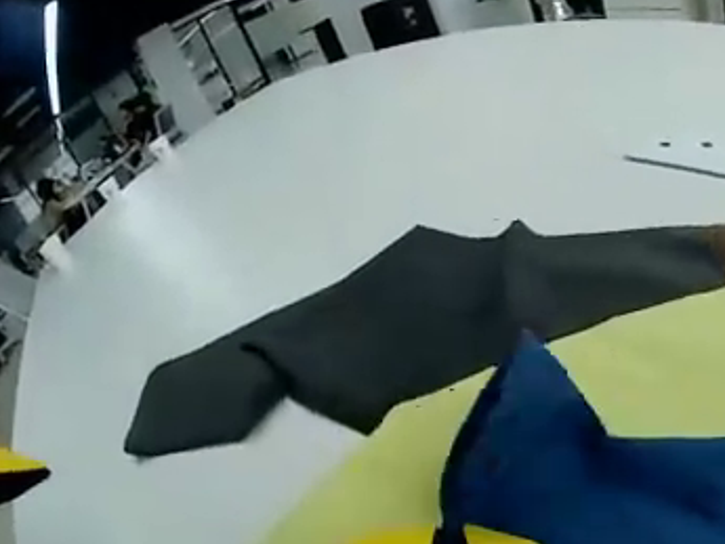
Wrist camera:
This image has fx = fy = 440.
Operator: depth of the grey sleeve located at x=375, y=320
Report lengths in mm. No need to be exact.
Robot: 242
Operator: depth from camera for the spot at pixel x=295, y=232
Report lengths in mm. No need to be exact.
Robot: 400
Operator: Could you tell me how far apart the spot at pixel x=339, y=364 and the grey sleeve located at x=375, y=320 really are (mm)? No need to be exact.
Robot: 34
Operator: Along the optical axis, what's the offset from the spot at pixel x=389, y=452 to the spot at pixel x=702, y=185 (mm)? No need to be exact.
Robot: 52
